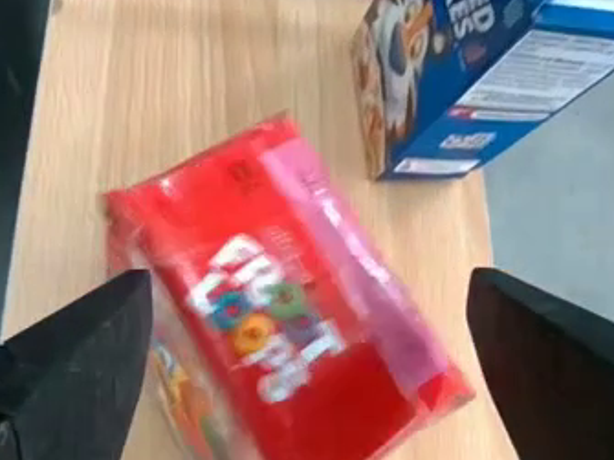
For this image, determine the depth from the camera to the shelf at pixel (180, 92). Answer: Roughly 25.9 centimetres from the viewpoint.
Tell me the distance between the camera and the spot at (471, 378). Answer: 24.8 centimetres.
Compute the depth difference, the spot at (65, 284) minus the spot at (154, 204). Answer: 10.6 centimetres farther.
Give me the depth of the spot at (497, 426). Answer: Maybe 24.6 centimetres.
